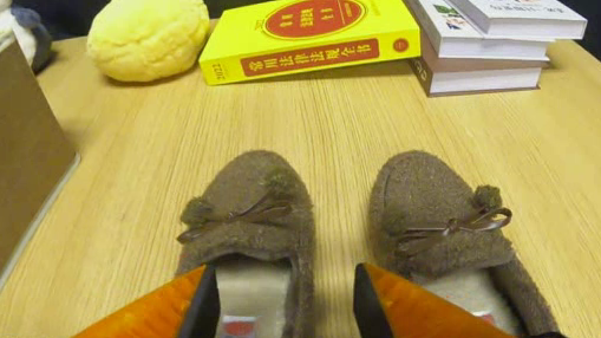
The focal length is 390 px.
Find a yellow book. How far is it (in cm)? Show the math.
Position in the image: (341, 26)
Opposite edges: (205, 47), (413, 18)
Span in the image = √((413 − 205)² + (47 − 18)²) = 210 px
True span ≈ 26.0 cm
Distance = focal length × true span / span in the image = 390 × 26.0 / 210 = 48.3 cm
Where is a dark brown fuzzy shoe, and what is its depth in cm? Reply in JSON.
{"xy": [247, 236], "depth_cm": 18.7}
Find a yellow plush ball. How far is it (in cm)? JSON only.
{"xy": [148, 32], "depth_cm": 43.1}
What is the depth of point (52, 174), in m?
0.33
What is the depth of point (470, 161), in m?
0.31
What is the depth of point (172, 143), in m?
0.38
